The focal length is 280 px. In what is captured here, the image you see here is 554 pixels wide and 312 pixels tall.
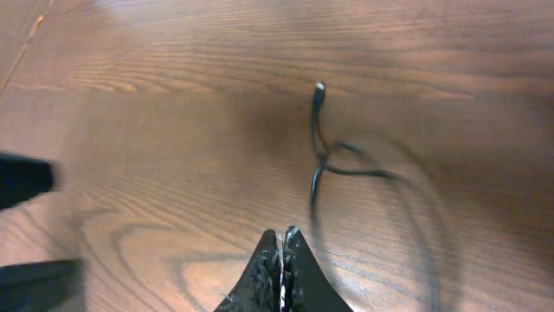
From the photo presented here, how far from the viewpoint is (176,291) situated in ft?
0.99

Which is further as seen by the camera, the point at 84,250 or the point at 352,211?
the point at 84,250

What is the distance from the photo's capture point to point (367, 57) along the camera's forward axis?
29.8 centimetres

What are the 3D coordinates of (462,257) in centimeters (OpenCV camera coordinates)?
(14.2, 7.8, 21.0)

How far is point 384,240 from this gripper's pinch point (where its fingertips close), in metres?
0.17

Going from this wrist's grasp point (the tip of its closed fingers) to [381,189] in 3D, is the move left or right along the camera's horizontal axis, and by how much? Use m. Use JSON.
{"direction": "right", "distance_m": 0.096}

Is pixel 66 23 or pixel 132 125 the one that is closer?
pixel 132 125

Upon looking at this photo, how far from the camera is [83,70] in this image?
21.58 inches

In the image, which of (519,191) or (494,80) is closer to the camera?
(519,191)

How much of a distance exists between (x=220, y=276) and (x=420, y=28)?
326 millimetres

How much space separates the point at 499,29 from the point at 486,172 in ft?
0.45

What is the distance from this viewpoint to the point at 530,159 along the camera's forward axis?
0.21 m

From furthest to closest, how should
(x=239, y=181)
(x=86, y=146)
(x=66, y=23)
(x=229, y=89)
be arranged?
(x=66, y=23)
(x=86, y=146)
(x=229, y=89)
(x=239, y=181)

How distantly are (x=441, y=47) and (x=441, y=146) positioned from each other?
4.02 inches

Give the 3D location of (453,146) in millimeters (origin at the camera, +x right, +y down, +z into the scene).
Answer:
(152, -7, 237)

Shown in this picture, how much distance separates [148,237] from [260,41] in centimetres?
28.8

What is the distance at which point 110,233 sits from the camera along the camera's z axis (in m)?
0.37

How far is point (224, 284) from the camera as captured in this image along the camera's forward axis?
28.2 cm

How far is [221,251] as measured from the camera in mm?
296

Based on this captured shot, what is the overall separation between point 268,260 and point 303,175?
0.691ft

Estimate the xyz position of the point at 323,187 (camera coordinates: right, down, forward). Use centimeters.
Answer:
(4.7, 3.2, 27.3)

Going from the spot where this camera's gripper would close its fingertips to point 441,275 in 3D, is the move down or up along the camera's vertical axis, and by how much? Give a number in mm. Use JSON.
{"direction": "down", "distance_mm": 57}

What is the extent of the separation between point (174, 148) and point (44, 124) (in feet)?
1.19

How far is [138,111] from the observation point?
0.43 meters

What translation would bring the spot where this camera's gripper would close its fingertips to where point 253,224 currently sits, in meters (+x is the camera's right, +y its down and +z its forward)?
(-0.022, 0.038, 0.196)

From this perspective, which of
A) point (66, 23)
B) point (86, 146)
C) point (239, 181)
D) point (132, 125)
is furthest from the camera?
point (66, 23)

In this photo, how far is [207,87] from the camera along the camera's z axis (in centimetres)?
38.5
